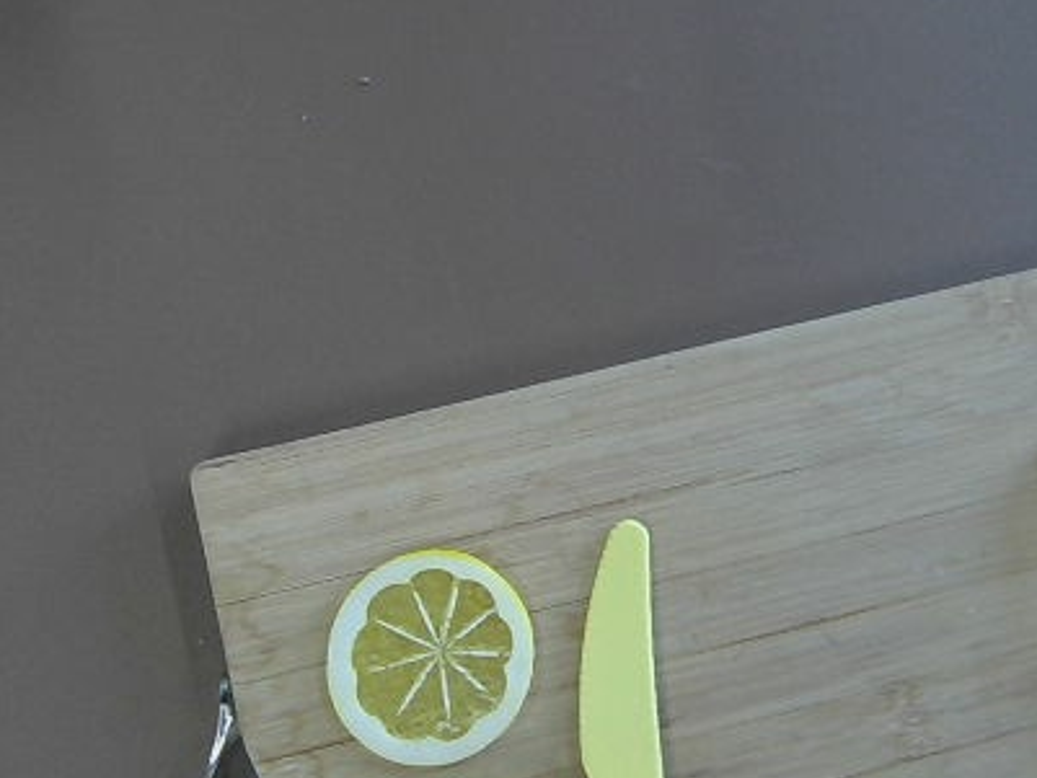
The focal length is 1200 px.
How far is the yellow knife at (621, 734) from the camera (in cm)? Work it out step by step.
Real span ≈ 2.2 cm
Edges: (580, 738), (657, 731)
Span in pixels = √((657 - 580)² + (738 - 731)²) = 77 px
Depth = focal length · real span / span in pixels = 1200 · 2.2 / 77 = 34.3 cm
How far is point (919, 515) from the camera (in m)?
0.355
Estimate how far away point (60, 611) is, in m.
0.342
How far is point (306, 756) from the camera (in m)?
0.331
